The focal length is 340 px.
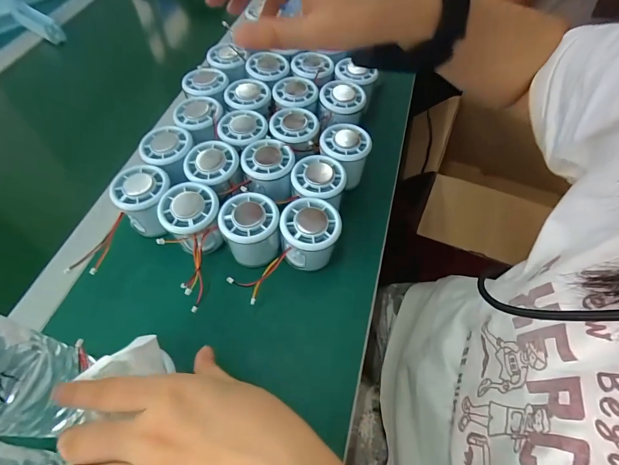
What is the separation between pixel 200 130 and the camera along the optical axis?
394 mm

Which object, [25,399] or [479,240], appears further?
[479,240]

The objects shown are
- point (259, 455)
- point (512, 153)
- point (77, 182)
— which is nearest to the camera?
point (259, 455)

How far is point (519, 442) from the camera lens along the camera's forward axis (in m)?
0.24

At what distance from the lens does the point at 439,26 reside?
0.835 ft

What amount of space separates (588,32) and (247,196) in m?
0.33

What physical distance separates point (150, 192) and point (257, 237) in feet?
0.40

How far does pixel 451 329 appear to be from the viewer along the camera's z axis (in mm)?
395

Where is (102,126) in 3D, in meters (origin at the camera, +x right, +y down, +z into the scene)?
(-0.787, -0.402, 1.301)

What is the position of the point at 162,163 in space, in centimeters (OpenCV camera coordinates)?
(-15.6, -7.3, 36.4)

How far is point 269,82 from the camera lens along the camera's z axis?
0.45 meters

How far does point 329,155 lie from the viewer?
1.220 feet

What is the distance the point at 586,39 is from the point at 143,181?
41.5cm

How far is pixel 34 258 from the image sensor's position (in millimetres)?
1667

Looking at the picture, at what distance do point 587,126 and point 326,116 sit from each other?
0.26 meters

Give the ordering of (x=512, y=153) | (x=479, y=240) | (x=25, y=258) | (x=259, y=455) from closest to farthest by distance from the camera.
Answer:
(x=259, y=455), (x=479, y=240), (x=512, y=153), (x=25, y=258)

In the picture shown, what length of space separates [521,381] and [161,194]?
0.35 metres

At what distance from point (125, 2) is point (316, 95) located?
40.84 inches

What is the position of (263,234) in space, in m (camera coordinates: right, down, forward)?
(-0.042, 0.002, 0.318)

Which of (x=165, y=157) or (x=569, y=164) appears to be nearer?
(x=569, y=164)

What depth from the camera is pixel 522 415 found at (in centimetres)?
25.4

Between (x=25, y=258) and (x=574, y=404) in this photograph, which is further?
(x=25, y=258)

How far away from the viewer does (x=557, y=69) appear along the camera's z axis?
29.5 cm
